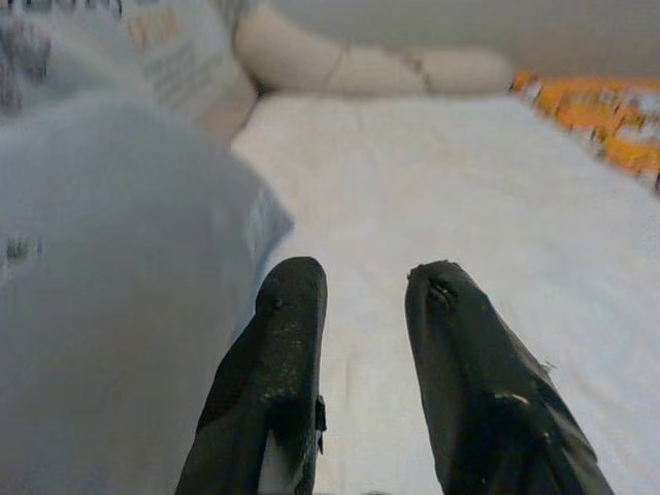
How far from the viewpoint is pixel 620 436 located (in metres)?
0.315

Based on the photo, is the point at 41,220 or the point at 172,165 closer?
the point at 41,220

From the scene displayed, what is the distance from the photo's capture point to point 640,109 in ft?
3.165

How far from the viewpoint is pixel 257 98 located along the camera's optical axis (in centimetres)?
101.4

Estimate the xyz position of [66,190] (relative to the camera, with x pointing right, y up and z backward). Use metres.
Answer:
(-0.161, 0.038, -0.250)

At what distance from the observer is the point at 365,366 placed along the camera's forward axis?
0.353 metres

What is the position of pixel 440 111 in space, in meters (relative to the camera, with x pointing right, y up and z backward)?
(0.241, 0.325, -0.965)

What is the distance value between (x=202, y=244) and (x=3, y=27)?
272 mm

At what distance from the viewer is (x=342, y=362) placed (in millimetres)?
356

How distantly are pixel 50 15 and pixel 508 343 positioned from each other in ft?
1.732

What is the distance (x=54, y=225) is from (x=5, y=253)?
3.0 cm

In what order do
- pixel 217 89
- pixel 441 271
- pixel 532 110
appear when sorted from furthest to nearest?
1. pixel 532 110
2. pixel 217 89
3. pixel 441 271

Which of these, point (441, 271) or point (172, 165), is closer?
point (441, 271)

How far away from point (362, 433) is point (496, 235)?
34.0cm

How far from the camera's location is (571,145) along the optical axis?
2.667 feet

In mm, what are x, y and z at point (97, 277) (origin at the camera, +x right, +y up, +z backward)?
(-131, -13, -230)

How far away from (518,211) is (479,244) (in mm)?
120

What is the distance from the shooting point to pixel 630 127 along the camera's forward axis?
0.878m

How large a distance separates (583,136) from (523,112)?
0.538 ft

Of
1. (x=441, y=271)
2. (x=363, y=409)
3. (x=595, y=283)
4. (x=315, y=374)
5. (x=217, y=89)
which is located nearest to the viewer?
(x=315, y=374)

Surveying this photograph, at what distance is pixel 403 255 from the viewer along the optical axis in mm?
500

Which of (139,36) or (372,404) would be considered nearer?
(372,404)

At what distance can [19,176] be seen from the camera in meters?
0.238
